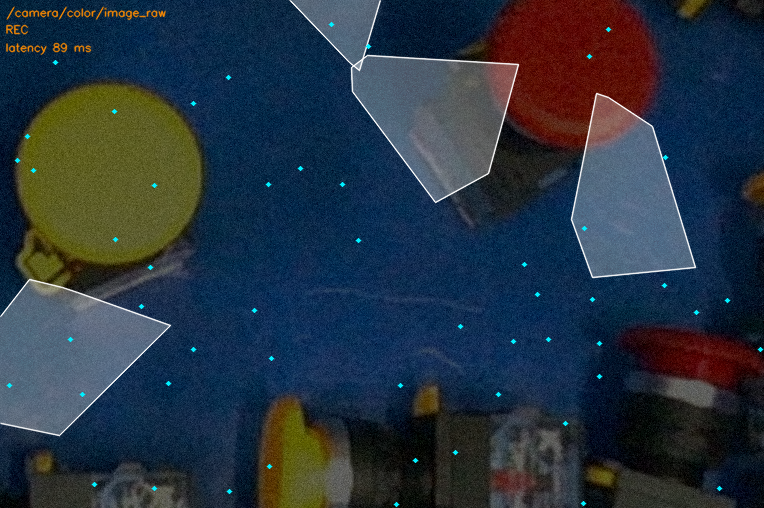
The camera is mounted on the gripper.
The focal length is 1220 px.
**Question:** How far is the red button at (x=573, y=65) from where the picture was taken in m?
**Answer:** 0.26 metres.

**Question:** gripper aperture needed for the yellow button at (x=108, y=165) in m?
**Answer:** 0.04 metres.

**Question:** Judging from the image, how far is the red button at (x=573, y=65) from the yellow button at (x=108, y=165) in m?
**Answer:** 0.10 metres.

